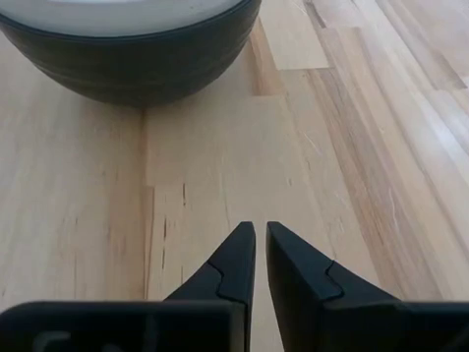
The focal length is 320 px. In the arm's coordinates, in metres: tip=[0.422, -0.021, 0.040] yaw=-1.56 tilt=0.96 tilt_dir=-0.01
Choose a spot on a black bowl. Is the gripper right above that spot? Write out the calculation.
Black bowl: pixel (143, 70)
Where the gripper would land: (252, 281)
Error right in the image ≈ -0.053 m
Error up in the image ≈ 0.080 m
Image right, in the arm's axes = (cos(yaw), sin(yaw)) = (cos(-1.56), sin(-1.56)) = (0.011, -1.000)
Image up, in the arm's axes = (-sin(yaw), cos(yaw)) = (1.000, 0.011)
Move = error right · image right + error up · image up = -0.053 · (0.011, -1.000) + 0.080 · (1.000, 0.011) = (0.079, 0.054) m
Target = tip + move = (0.422, -0.021) + (0.079, 0.054) = (0.501, 0.033) m
Distance to move = √(0.079² + 0.054²) = 0.096 m
Lined up (within 0.02 m)? 0.096 ≥ 0.02, so no
